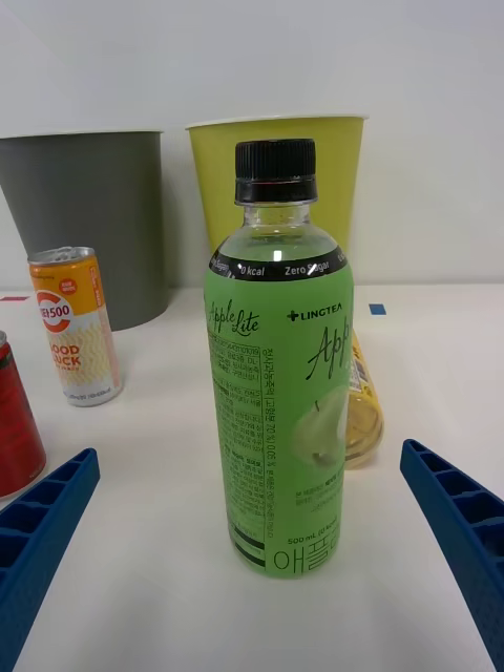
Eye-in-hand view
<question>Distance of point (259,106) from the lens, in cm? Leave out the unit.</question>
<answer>53.7</answer>
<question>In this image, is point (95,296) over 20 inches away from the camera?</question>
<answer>nope</answer>
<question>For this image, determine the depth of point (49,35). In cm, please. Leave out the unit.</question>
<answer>52.0</answer>
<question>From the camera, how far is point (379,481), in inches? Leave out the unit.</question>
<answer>10.9</answer>
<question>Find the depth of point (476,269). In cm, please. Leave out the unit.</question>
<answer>61.2</answer>
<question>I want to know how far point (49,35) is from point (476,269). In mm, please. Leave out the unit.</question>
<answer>664</answer>
